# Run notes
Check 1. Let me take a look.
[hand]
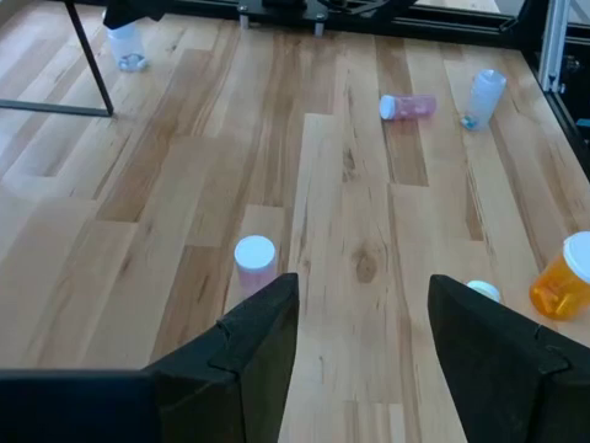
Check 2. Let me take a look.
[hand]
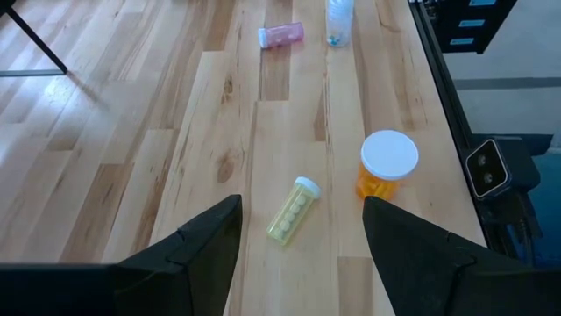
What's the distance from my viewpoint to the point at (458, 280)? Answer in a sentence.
The point at (458, 280) sits about 6 centimeters away.
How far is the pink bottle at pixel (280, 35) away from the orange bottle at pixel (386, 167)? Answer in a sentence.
I get 27 centimeters.
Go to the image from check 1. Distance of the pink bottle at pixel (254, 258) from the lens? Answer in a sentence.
The depth is 26 centimeters.
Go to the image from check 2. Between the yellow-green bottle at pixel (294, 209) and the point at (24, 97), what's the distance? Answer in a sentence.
My estimate is 42 centimeters.
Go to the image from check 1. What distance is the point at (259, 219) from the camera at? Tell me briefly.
Roughly 36 centimeters from the viewpoint.
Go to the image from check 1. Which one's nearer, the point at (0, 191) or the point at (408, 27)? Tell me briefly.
Should be the point at (0, 191).
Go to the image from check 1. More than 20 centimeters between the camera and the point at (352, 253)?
Yes
